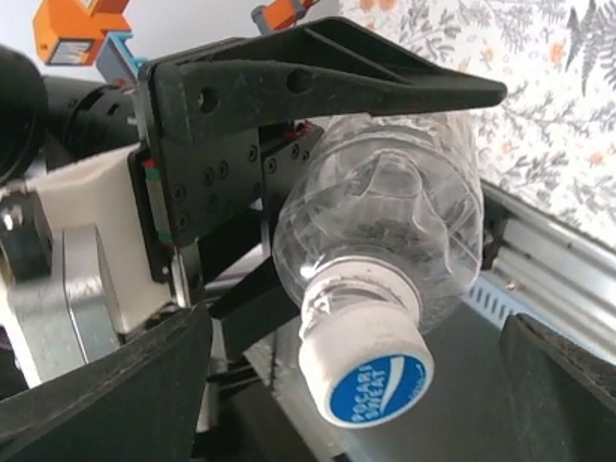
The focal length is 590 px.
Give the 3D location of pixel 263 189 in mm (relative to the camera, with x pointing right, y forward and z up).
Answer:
(-17, 233, 16)

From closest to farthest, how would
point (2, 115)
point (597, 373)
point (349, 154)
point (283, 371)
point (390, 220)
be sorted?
1. point (597, 373)
2. point (390, 220)
3. point (349, 154)
4. point (2, 115)
5. point (283, 371)

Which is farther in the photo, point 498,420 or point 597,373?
point 498,420

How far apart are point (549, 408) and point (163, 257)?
143mm

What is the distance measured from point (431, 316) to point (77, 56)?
0.660m

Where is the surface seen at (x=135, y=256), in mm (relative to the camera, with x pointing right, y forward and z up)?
(-57, 201, -9)

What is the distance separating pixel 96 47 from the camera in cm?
71.7

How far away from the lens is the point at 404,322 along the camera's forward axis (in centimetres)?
13.6

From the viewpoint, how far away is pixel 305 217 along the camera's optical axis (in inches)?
7.18

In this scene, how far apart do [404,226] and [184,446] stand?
0.263 feet

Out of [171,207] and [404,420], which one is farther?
[404,420]

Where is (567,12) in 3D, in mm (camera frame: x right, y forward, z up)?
(212, 464, 178)

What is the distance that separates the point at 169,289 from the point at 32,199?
7.2 cm

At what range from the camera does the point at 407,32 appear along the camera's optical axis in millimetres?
648

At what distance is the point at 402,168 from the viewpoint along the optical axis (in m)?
0.175

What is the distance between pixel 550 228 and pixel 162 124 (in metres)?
0.419

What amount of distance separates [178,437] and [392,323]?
5.2cm

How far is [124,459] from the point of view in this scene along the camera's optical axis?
97 millimetres

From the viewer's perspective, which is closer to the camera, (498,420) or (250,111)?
(250,111)

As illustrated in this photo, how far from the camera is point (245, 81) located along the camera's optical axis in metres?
0.181

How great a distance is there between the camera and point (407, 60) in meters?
0.223

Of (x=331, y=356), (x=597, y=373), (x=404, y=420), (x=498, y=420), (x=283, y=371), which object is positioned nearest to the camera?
(x=597, y=373)

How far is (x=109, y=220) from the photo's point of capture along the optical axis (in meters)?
0.188
